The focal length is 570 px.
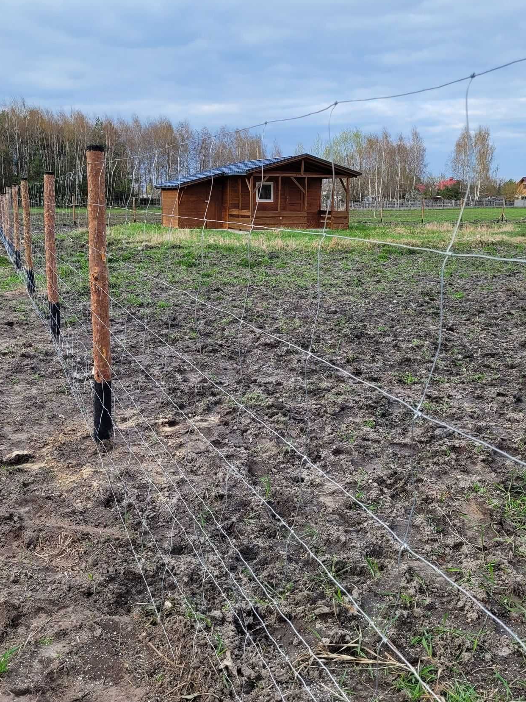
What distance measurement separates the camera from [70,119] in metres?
57.2

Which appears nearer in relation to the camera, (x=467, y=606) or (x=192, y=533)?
(x=467, y=606)

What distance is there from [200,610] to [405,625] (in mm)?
809

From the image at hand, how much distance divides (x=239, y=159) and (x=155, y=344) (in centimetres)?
226

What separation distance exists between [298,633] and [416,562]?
74cm

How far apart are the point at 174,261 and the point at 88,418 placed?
29.1 ft

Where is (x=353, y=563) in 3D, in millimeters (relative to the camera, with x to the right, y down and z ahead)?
(400, 935, 2578)

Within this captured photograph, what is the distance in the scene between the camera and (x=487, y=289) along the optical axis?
9672 millimetres

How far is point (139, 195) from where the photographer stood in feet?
49.0

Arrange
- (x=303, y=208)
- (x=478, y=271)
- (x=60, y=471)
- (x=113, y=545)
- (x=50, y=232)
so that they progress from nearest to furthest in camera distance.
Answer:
(x=113, y=545)
(x=60, y=471)
(x=50, y=232)
(x=478, y=271)
(x=303, y=208)

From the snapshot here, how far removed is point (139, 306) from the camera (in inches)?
302

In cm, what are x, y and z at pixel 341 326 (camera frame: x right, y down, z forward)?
(92, -30, 674)

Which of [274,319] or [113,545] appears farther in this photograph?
[274,319]

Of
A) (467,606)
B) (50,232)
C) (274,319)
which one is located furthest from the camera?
(274,319)

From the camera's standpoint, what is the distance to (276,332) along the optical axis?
636 cm

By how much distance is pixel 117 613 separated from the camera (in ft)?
7.90

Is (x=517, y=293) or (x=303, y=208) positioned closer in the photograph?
(x=517, y=293)

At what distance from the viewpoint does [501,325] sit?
688 centimetres

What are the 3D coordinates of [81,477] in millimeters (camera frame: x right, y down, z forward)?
(-1077, 747, 3429)

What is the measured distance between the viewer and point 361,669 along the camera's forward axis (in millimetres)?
2069

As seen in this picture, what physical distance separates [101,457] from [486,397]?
9.57 feet

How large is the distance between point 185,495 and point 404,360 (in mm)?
2968

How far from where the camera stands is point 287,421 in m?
4.03
